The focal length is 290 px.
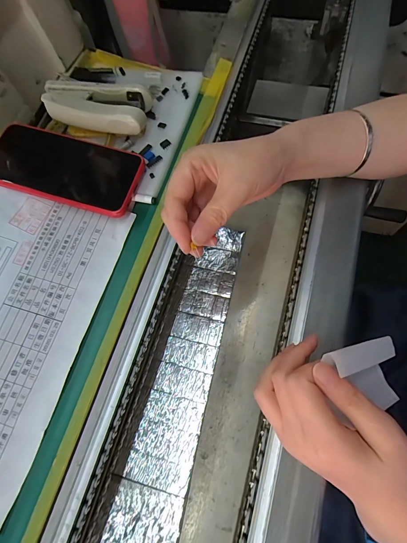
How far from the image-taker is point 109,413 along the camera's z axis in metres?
0.255

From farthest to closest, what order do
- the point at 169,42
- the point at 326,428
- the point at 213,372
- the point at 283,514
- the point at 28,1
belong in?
the point at 169,42 → the point at 28,1 → the point at 213,372 → the point at 283,514 → the point at 326,428

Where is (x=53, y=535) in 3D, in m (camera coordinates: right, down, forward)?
(-0.115, 0.202, 0.224)

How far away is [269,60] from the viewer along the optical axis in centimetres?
53.3

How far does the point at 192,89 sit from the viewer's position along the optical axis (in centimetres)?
36.3

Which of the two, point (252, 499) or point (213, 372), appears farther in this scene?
point (213, 372)

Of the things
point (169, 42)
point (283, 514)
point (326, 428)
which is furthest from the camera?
point (169, 42)

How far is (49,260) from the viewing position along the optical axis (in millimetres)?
299

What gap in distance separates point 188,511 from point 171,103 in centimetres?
46.5

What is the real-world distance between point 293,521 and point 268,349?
0.177 m

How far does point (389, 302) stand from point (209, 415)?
296 millimetres

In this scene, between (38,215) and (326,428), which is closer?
(326,428)

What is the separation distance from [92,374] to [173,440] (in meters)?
0.142

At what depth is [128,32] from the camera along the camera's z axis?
448 mm

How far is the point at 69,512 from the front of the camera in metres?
0.232

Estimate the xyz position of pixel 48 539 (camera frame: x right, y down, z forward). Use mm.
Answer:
(-117, 203, 223)

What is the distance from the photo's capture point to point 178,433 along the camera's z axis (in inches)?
13.23

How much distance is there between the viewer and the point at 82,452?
0.793ft

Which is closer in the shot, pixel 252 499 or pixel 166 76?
pixel 252 499

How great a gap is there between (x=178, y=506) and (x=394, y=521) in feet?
0.700

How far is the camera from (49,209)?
31.7 centimetres

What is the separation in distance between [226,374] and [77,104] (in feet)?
1.156

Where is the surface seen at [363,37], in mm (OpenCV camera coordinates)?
(273, -398, 500)
